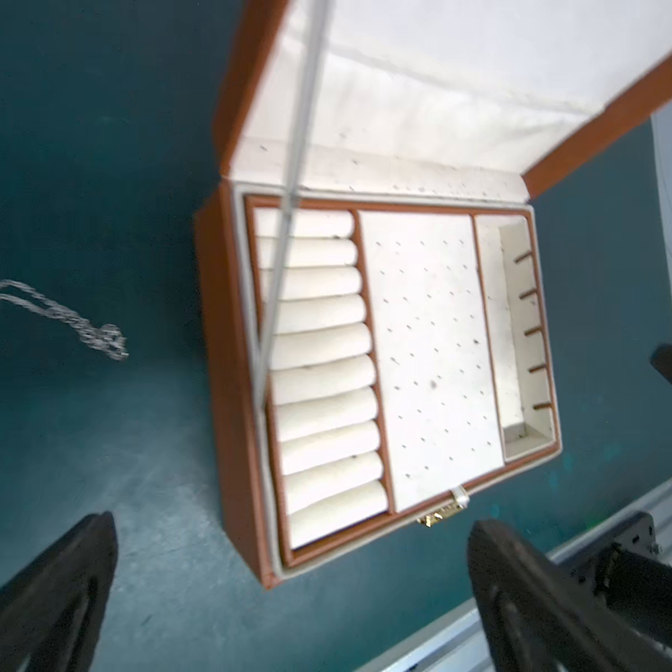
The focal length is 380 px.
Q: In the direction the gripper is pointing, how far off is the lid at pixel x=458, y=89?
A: 14 centimetres.
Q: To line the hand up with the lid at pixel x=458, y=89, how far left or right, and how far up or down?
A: Right by 8 centimetres and up by 10 centimetres.
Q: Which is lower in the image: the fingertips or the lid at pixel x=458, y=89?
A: The fingertips.
